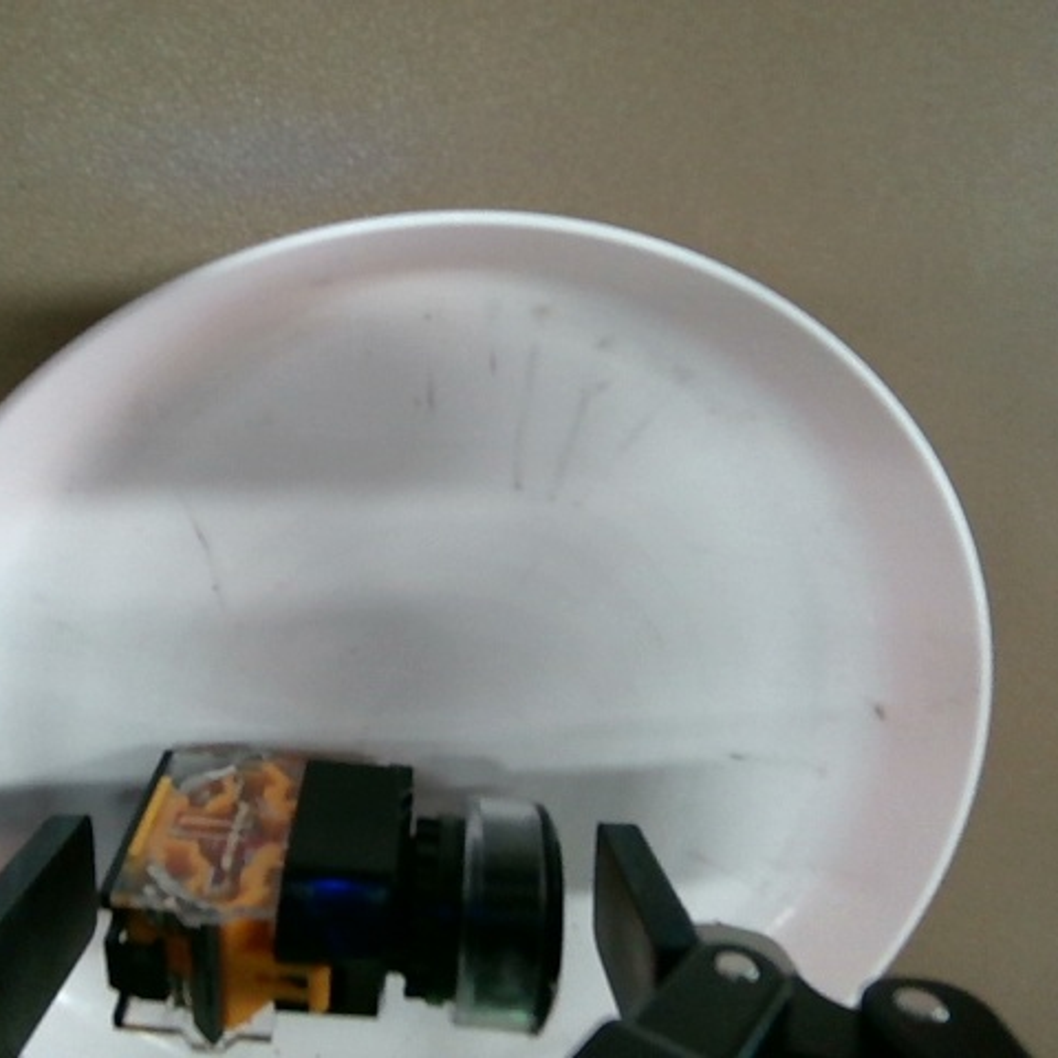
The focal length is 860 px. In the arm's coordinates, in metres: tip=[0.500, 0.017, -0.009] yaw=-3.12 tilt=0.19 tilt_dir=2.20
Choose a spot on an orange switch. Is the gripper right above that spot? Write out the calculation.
Orange switch: pixel (329, 893)
Spot straight below the gripper: (352, 842)
Offset right in the image ≈ -0.005 m
Offset up in the image ≈ 0.019 m (measured in the arm's xy plane; from this camera angle, the point appears below the landing spot)
Image right, in the arm's axes = (cos(yaw), sin(yaw)) = (cos(-3.12), sin(-3.12)) = (-1.000, -0.022)
Image up, in the arm's axes = (-sin(yaw), cos(yaw)) = (0.022, -1.000)
Move = offset right × image right + offset up × image up = -0.005 × (-1.000, -0.022) + 0.019 × (0.022, -1.000) = (0.005, -0.019) m
New position = tip + move = (0.500, 0.017) + (0.005, -0.019) = (0.505, -0.002) m
Length of the move = √(0.005² + (-0.019)²) = 0.01965 m
Lined up (within 0.02 m)? 0.01965 < 0.02, so yes
